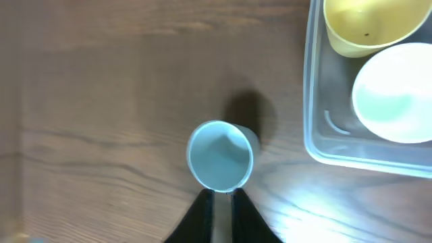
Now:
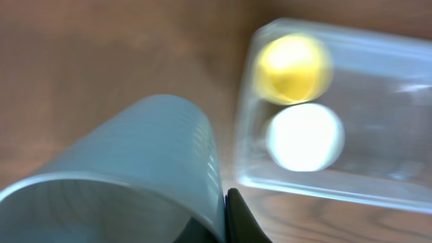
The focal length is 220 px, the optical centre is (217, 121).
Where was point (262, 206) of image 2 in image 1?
[359, 200]
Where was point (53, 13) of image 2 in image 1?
[133, 17]
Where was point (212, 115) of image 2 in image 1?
[282, 87]
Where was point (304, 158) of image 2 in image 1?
[416, 123]
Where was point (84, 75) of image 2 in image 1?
[157, 67]
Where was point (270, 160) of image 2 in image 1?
[366, 138]
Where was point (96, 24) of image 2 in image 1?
[163, 17]
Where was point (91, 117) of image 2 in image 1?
[165, 104]
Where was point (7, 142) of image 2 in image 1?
[111, 132]
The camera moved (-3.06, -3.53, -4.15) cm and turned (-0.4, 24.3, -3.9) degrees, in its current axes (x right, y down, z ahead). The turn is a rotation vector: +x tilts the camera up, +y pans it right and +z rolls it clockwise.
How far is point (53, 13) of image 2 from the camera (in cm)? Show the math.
Same point in image 1: (133, 17)
Lens distortion: small
Corrected for the turn = (133, 17) rotated by (0.4, -24.3, 3.9) degrees = (6, -29)
Disparity in x = 6 − 53 = -47 px
Pixels from centre = 6 − 217 = -211 px
Depth = (focal length × move right − pixels from centre × move ahead) ÷ disparity = (220 × (-3.06) − (-211) × (-4.15)) ÷ (-47) = (-673.2 − 875.65) ÷ (-47) = -1548.85 ÷ (-47) = 33.0 cm
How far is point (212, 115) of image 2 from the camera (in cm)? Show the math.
Same point in image 1: (282, 87)
Lens distortion: small
Corrected for the turn = (282, 87) rotated by (0.4, -24.3, 3.9) degrees = (189, 88)
Disparity in y = 88 − 115 = -27 px
Pixels from centre = 88 − 121 = -33 px
Depth = (focal length × move down − pixels from centre × move ahead) ÷ disparity = (220 × (-3.53) − (-33) × (-4.15)) ÷ (-27) = (-776.6 − 136.95) ÷ (-27) = -913.55 ÷ (-27) = 33.8 cm
